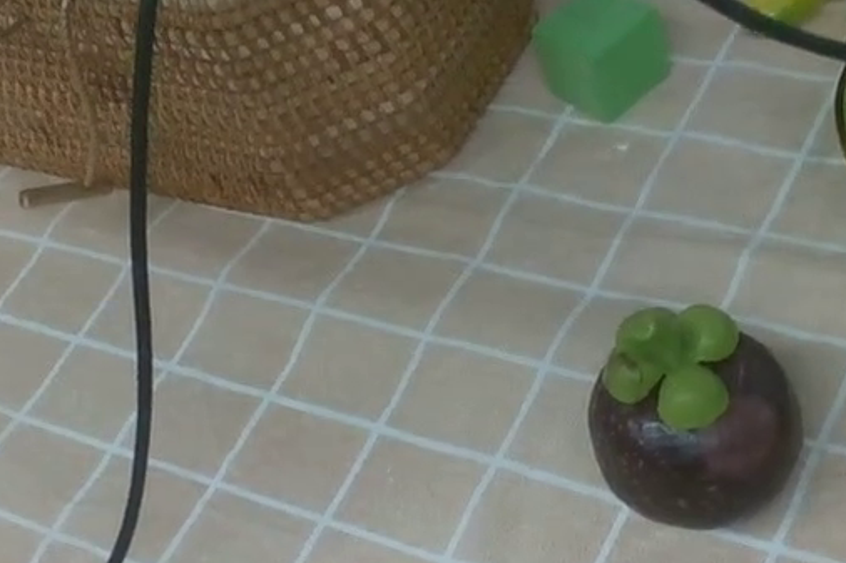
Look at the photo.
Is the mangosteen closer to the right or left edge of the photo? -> right
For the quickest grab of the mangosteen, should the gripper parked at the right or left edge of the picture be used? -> right
